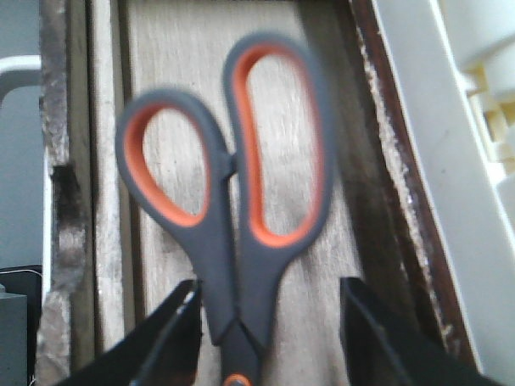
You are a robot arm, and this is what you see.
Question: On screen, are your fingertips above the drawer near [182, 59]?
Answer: No.

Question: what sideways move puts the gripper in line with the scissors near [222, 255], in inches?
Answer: Close to 0.7in left.

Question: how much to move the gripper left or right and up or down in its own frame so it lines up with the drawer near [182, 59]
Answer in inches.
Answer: It's 2.0in left and 2.3in up in the gripper's frame.

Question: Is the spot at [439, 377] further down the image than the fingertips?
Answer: Yes.

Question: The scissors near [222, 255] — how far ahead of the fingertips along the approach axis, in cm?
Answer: Around 1.5cm to go.

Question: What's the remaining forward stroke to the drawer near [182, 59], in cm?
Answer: About 14.8cm along the axis.

